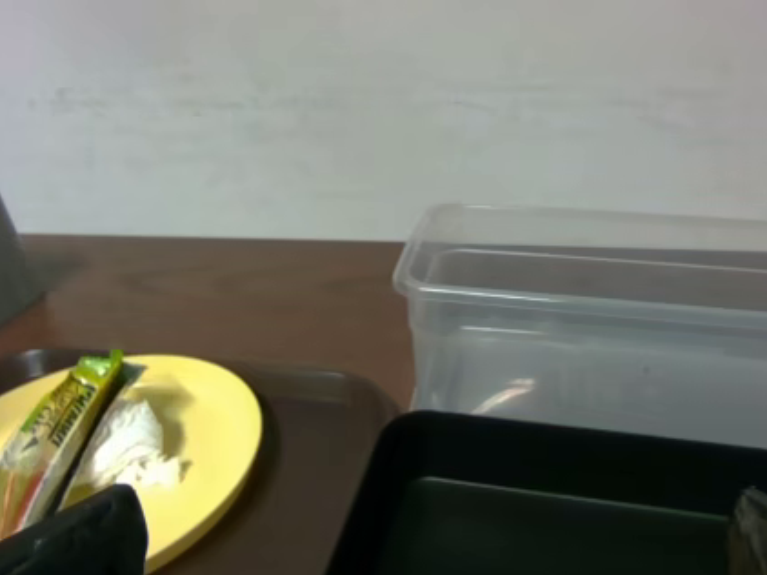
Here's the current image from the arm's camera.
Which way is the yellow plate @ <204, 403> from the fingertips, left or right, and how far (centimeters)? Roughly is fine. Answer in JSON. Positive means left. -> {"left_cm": 14}
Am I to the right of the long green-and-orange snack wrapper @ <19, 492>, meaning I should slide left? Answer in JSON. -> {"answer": true}
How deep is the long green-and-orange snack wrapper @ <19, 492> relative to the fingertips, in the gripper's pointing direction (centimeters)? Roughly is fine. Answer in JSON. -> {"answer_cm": 15}
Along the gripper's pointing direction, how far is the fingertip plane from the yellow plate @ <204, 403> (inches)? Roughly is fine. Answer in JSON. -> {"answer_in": 10}
